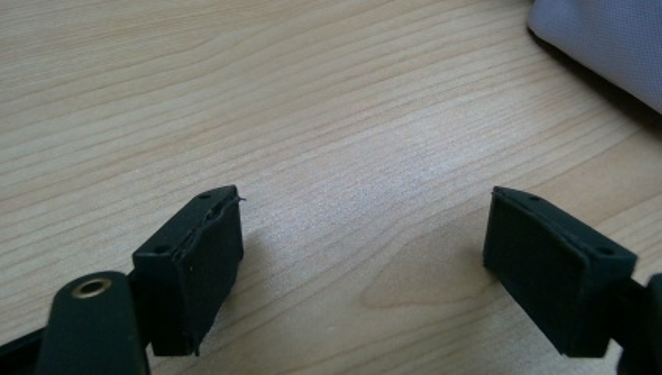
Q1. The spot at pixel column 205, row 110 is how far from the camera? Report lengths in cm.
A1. approximately 13.3 cm

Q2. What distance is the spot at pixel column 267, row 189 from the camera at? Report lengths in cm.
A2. approximately 11.7 cm

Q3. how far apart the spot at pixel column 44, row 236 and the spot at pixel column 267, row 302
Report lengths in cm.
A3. approximately 7.6 cm

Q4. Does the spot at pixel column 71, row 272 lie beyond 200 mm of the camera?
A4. no

